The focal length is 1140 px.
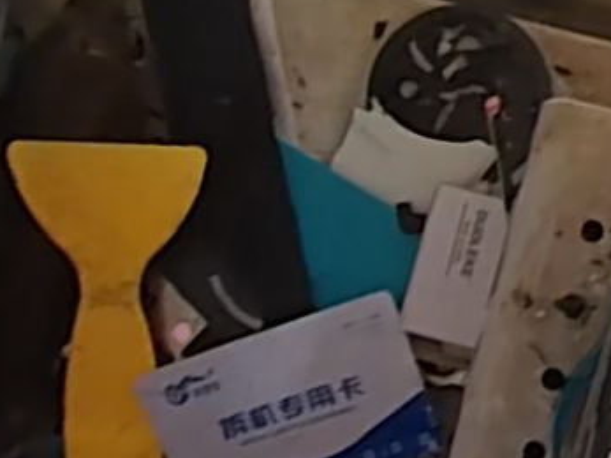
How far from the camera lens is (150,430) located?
368 mm

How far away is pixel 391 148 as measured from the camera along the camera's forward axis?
0.365 m

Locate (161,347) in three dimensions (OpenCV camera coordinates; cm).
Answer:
(-4.6, 3.8, 37.4)

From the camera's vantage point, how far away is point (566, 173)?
0.285 metres

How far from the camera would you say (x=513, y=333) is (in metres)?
0.287

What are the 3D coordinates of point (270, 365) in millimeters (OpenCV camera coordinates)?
(-11, 42, 356)

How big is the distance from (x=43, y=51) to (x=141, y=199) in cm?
5.7

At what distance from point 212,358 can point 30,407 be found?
6.6 centimetres

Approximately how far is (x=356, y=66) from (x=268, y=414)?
116 millimetres

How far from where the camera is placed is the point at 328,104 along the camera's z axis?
381 millimetres

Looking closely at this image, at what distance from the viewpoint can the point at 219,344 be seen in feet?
1.187

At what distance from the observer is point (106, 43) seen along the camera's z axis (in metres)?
0.372

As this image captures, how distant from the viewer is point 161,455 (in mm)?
369

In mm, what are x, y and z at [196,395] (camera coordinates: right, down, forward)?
(-34, 52, 362)

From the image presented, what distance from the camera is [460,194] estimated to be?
13.62 inches
